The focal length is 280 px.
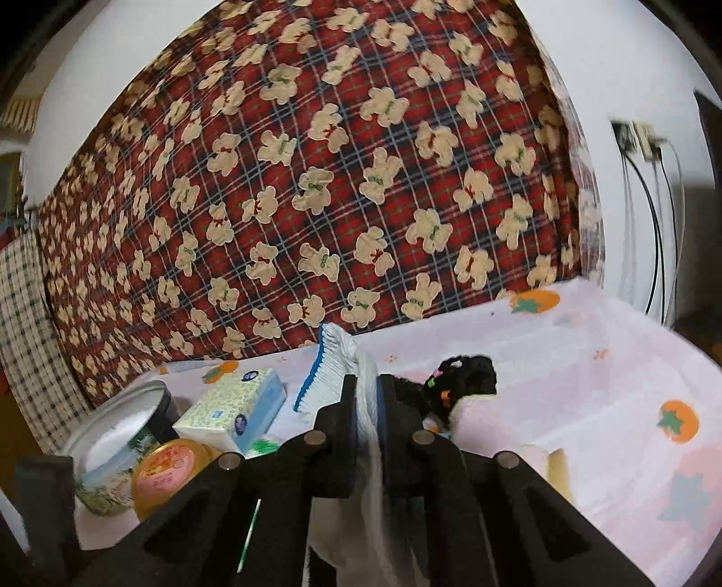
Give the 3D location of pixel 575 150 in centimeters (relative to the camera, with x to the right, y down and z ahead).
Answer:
(33.3, -25.3, 28.5)

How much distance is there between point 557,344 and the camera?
0.272 meters

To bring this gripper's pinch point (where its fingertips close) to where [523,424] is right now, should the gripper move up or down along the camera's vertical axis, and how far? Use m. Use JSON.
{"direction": "down", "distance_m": 0.060}

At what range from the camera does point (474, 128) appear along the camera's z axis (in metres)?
0.343

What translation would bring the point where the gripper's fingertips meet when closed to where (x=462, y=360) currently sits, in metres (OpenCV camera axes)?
(0.073, 0.000, 0.069)

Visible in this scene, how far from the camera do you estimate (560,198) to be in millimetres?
354

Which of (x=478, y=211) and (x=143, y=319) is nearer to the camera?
(x=478, y=211)

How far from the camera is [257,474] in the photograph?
0.070 metres

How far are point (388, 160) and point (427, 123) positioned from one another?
0.088m

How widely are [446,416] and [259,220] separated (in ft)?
1.291

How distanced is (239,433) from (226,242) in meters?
0.331

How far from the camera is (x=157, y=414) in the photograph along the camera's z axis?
0.261 meters

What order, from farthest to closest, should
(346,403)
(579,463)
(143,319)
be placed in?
(143,319)
(579,463)
(346,403)

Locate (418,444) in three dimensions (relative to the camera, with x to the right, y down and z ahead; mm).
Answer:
(17, 42, 80)

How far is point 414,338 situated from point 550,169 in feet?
1.224

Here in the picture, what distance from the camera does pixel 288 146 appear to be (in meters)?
0.369

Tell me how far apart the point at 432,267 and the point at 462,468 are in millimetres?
398

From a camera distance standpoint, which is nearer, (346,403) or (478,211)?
(346,403)

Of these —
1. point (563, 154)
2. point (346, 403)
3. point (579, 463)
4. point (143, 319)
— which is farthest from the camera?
point (143, 319)

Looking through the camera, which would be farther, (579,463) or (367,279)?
(367,279)

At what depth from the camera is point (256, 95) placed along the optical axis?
32.9cm

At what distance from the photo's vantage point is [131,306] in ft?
1.683

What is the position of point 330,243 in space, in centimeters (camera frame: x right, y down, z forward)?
(-5.5, -10.8, 43.4)

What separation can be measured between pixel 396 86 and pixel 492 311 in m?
0.388

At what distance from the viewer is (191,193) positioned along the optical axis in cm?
40.0

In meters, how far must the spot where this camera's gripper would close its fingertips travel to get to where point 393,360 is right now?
0.251

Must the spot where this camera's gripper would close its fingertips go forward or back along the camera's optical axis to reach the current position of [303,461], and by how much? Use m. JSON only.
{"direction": "back", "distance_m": 0.058}
